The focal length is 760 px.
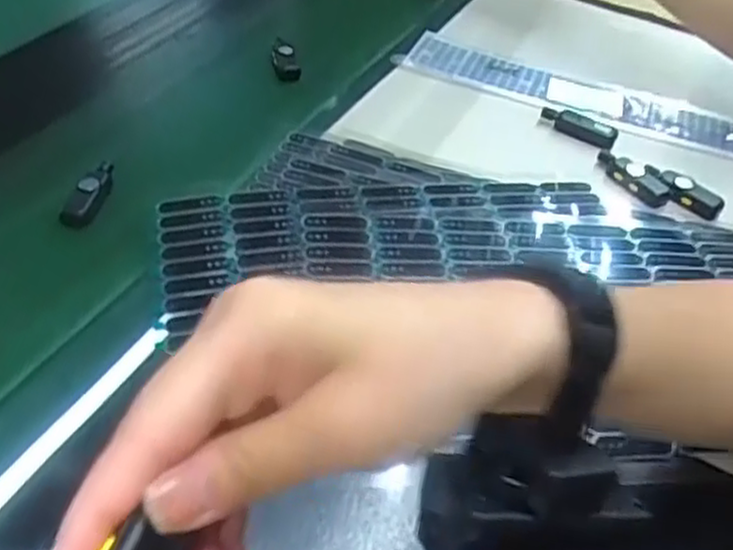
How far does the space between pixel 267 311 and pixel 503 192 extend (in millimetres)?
346

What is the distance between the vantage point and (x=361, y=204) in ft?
1.548

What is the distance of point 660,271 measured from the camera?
18.03 inches

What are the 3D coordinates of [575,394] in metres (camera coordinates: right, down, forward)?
(0.062, 0.035, 0.225)

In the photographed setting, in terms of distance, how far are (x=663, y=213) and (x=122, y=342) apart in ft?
1.164

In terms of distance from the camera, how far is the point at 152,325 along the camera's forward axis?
1.289 ft

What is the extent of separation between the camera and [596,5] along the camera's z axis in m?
0.764

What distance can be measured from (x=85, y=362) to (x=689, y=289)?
27.9cm

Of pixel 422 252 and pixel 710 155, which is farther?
pixel 710 155

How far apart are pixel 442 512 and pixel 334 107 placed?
399 millimetres

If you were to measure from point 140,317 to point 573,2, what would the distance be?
581mm

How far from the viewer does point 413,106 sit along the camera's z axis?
0.588 m

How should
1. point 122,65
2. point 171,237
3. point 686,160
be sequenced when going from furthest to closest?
point 122,65 > point 686,160 > point 171,237

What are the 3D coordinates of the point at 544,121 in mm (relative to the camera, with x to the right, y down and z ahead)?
(137, -118, 586)

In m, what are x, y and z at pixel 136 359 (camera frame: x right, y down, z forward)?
(-0.114, 0.041, 0.371)

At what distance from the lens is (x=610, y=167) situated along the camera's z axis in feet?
1.750

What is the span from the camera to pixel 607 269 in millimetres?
457

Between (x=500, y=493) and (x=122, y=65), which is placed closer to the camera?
(x=500, y=493)

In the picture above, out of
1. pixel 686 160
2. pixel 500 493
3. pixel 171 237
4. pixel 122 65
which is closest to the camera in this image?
pixel 500 493

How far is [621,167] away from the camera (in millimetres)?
535

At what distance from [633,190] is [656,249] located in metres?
0.065

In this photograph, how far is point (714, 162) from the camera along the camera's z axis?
57.3cm

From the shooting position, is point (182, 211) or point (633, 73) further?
point (633, 73)
